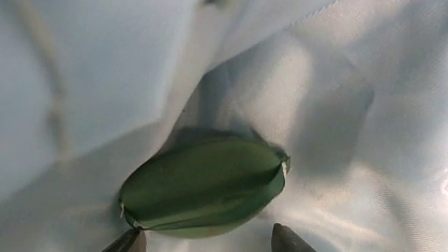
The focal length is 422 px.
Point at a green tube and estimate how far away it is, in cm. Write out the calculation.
Location: (204, 186)
Edges: (123, 210), (289, 167)
Span in pixels = √((289 - 123)² + (210 - 167)²) = 171 px
Physical span ≈ 5.3 cm
Distance = focal length × physical span / span in pixels = 422 × 5.3 / 171 = 13.1 cm
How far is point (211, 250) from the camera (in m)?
0.15
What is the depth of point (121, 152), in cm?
12.4
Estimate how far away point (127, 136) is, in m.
0.12
